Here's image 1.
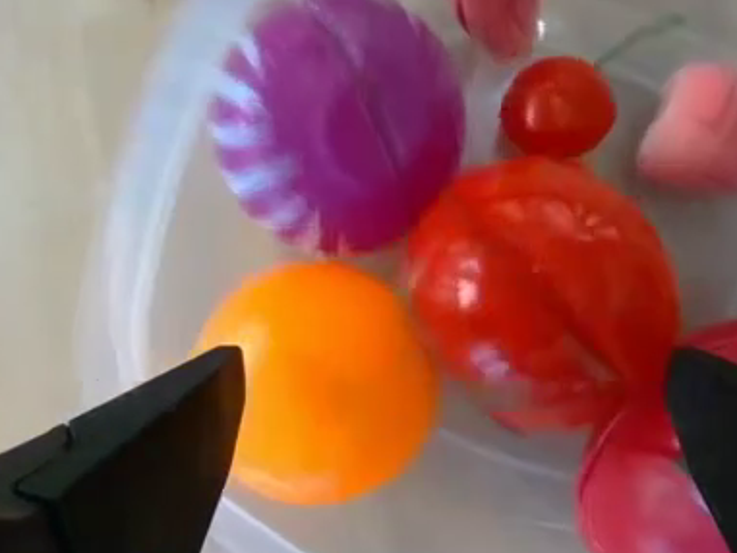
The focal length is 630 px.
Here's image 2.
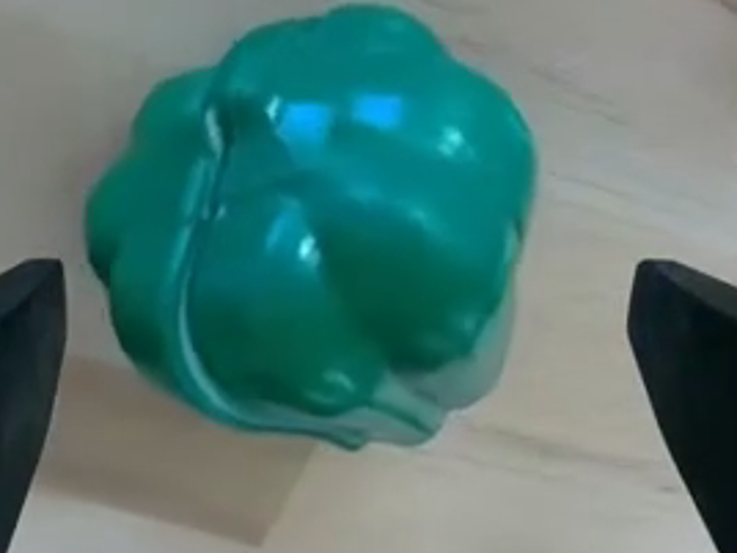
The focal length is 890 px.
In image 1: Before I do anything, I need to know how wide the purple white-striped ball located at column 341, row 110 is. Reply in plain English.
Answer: The purple white-striped ball located at column 341, row 110: about 48 mm.
